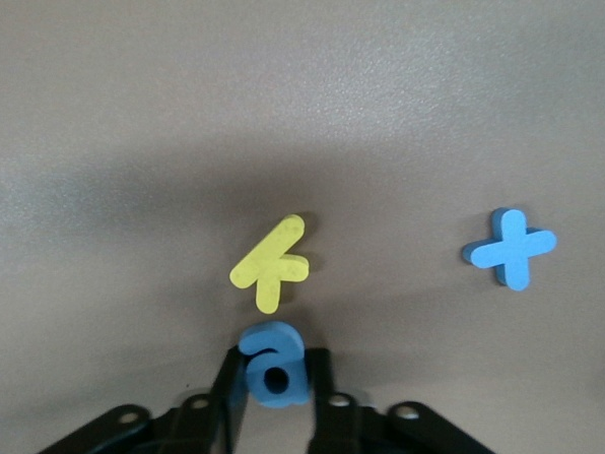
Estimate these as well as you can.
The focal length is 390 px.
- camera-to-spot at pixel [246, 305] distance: 5.9 in
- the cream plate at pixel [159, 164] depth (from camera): not in frame
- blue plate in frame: NO
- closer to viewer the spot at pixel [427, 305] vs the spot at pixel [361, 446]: the spot at pixel [361, 446]
